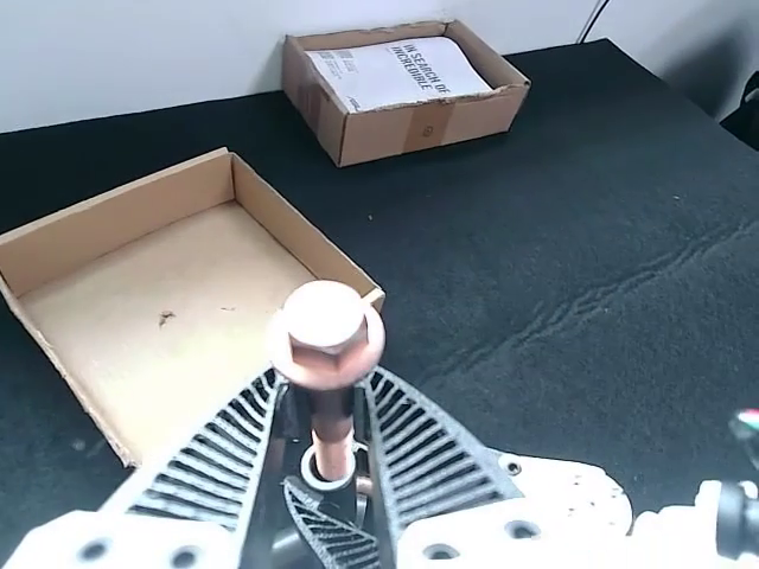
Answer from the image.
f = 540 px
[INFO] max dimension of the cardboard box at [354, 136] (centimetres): 20.1
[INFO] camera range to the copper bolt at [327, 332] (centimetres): 9.3
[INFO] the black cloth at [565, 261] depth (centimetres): 42.5
